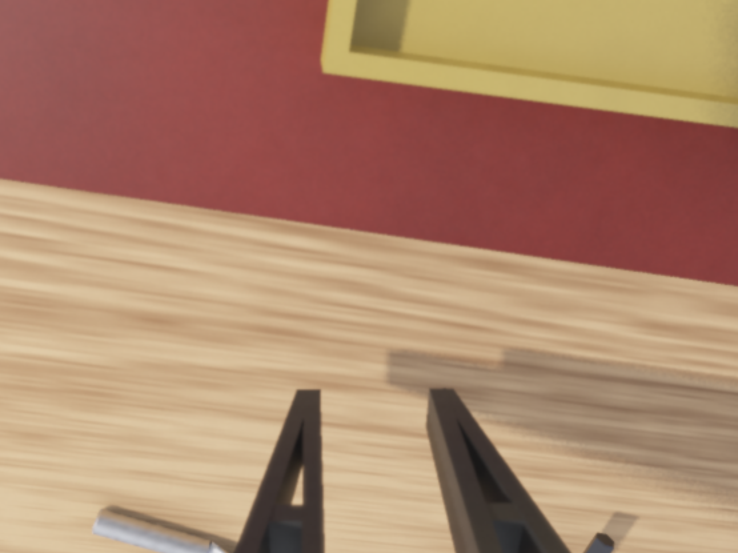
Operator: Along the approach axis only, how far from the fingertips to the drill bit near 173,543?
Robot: 0.014 m
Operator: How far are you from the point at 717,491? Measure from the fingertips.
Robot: 0.090 m
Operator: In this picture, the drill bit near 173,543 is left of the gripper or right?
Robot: Left
